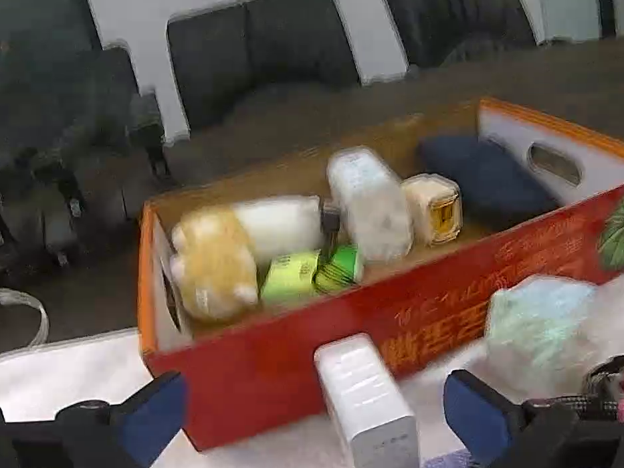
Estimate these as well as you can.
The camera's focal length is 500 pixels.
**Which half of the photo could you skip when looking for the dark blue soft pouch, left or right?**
Left

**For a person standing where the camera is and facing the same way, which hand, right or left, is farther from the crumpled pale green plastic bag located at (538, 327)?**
Left

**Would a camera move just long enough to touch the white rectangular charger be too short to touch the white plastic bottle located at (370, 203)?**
Yes

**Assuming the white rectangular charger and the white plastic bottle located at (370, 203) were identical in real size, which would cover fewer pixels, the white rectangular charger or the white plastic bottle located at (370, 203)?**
The white plastic bottle

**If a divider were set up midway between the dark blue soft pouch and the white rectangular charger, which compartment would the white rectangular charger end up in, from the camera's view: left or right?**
Left

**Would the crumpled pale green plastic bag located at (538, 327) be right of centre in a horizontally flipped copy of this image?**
No

